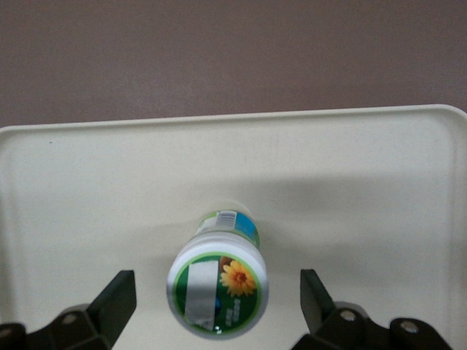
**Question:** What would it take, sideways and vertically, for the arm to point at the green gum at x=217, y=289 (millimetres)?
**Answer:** Left 0 mm, down 4 mm

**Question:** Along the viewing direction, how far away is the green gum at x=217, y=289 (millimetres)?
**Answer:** 145 mm

